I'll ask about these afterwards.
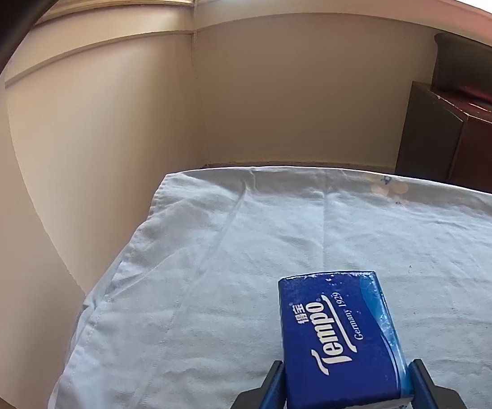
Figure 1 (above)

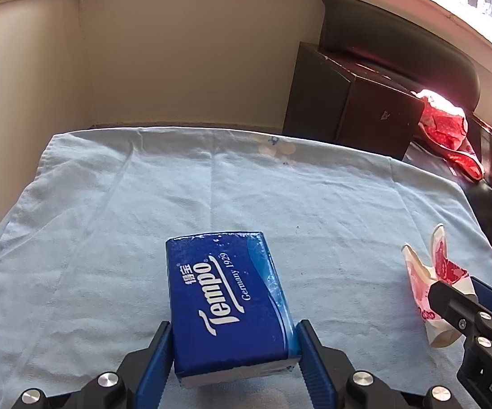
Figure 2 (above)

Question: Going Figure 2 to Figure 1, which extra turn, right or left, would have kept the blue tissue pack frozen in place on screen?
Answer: Right.

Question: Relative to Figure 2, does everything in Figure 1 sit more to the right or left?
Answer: Right.

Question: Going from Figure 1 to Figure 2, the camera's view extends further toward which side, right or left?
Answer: Right.

